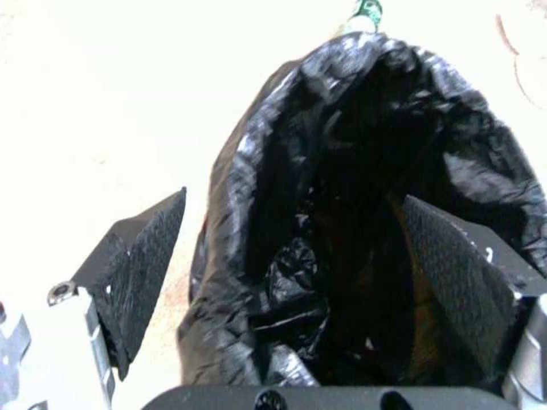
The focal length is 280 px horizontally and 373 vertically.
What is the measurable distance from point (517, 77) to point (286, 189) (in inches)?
33.98

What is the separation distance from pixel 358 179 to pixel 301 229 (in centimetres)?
12.3

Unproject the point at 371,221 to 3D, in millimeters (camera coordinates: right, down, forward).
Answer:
(116, 16, 327)

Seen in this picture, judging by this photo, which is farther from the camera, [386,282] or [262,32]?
[262,32]

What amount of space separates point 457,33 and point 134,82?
751 millimetres

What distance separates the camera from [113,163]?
14.61 inches

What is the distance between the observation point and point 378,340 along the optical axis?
318 millimetres

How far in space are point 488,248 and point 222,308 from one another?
3.95 inches

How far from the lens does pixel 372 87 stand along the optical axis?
210mm

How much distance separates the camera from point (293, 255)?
40.7 centimetres

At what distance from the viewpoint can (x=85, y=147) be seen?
363 millimetres

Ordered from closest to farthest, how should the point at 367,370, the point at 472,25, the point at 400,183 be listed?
the point at 400,183 < the point at 367,370 < the point at 472,25

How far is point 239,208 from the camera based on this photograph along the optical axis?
0.446 feet

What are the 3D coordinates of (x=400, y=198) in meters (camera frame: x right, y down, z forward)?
(0.130, -0.004, 0.283)

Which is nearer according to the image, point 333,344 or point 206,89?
point 333,344

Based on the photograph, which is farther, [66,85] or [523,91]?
[523,91]

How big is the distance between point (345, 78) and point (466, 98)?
4.01 inches

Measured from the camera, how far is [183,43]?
437mm

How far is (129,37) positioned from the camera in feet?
1.345

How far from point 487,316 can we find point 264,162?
0.111 meters

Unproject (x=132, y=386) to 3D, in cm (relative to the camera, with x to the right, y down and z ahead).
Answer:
(-17.0, 16.6, 33.2)

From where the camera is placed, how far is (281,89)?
16.2cm

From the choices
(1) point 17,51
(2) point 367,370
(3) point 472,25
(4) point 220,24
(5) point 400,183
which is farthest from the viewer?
(3) point 472,25
